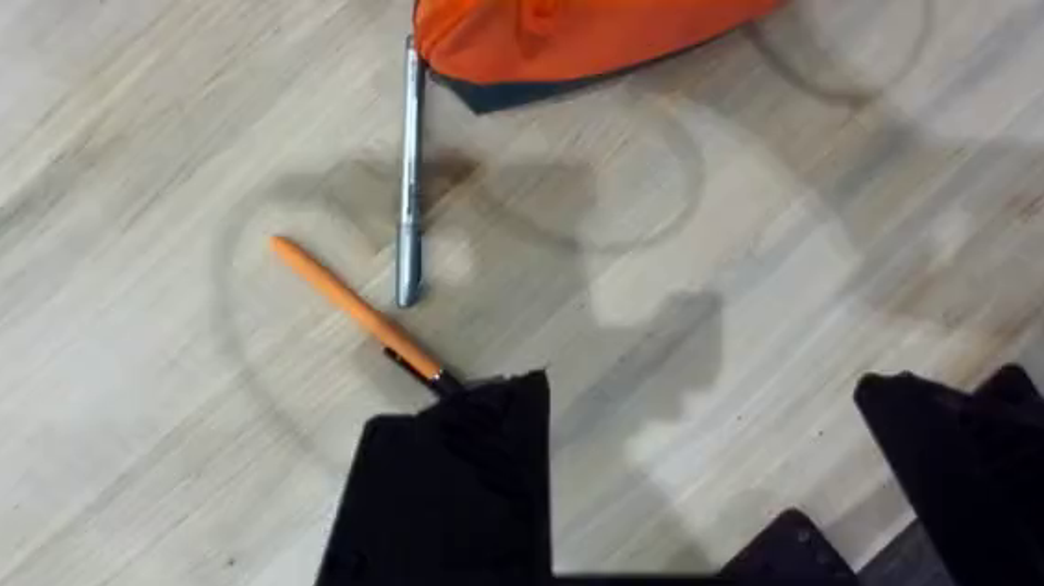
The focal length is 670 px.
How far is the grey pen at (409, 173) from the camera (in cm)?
35.5
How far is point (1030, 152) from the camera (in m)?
0.430
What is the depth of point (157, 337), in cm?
35.7
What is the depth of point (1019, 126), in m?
0.426
